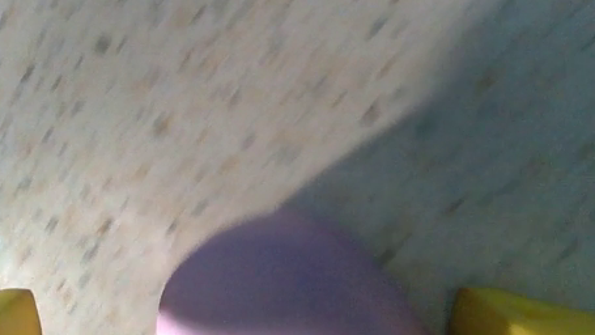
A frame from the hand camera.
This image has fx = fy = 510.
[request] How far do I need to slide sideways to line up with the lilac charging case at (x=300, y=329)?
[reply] 0.8 centimetres to the right
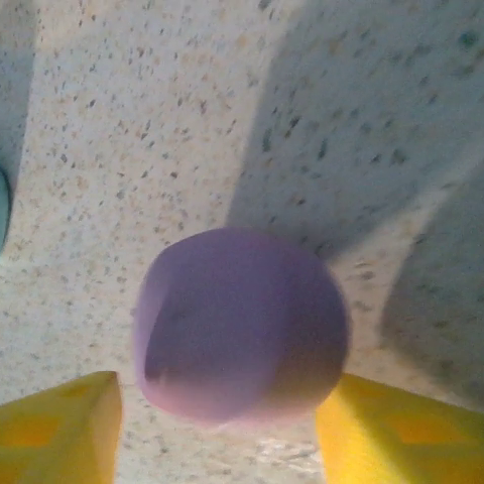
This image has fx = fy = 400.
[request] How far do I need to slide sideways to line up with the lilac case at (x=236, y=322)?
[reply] 0.3 centimetres to the right
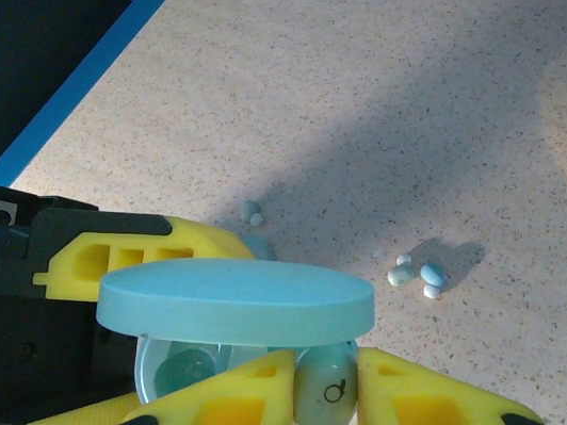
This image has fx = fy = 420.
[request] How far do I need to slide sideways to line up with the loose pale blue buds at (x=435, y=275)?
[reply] 8.7 centimetres to the right
